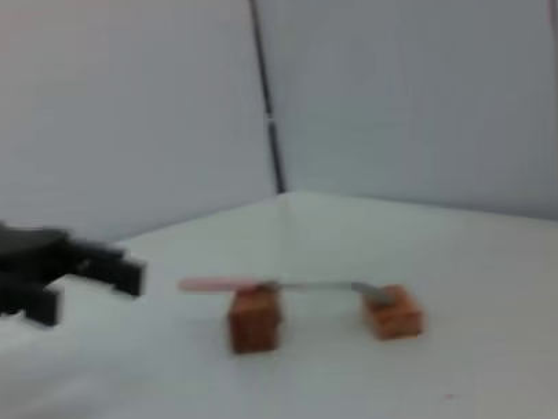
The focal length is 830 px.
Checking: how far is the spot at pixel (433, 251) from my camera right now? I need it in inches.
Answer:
Approx. 27.6 in
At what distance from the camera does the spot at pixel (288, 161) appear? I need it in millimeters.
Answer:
Approx. 1029 mm
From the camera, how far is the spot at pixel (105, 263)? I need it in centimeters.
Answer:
Approx. 48.3 cm
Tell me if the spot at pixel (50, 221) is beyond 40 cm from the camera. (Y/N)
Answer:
Y
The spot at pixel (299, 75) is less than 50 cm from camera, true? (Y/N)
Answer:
N
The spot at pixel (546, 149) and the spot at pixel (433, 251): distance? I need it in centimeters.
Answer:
Approx. 13.1 cm
